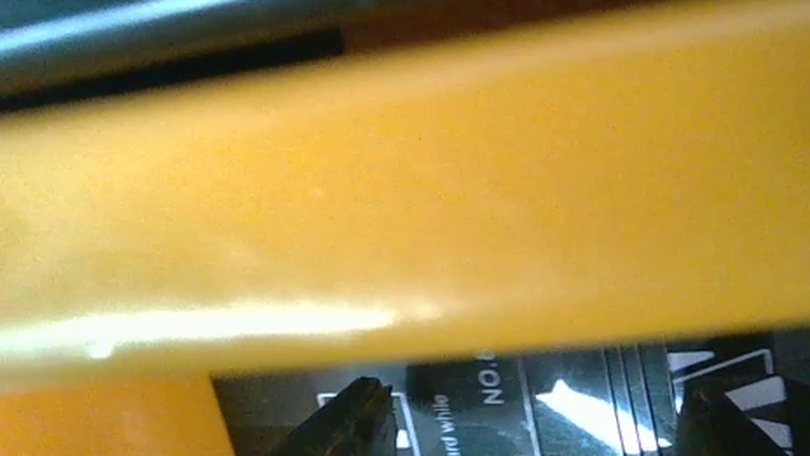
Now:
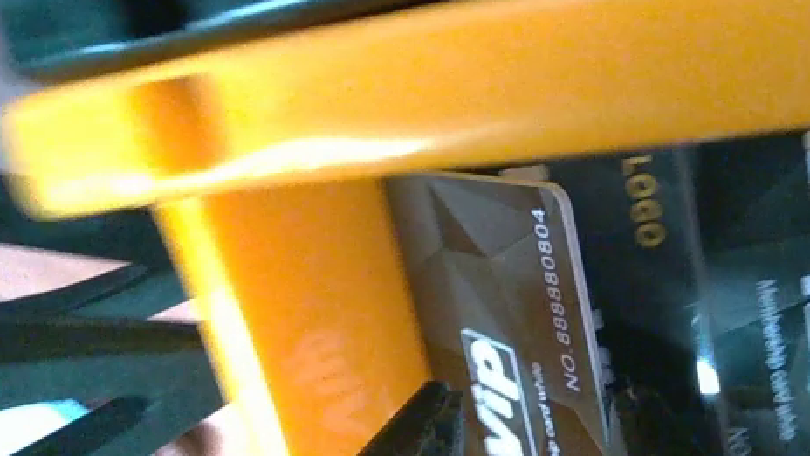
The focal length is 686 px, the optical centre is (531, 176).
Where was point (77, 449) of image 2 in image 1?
out of view
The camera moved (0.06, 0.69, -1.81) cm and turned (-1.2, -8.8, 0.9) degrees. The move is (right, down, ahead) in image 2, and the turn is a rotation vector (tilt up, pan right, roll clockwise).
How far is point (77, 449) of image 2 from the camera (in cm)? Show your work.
Same point in image 1: out of view, so can't triangulate
Estimated depth ≈ 11.5 cm
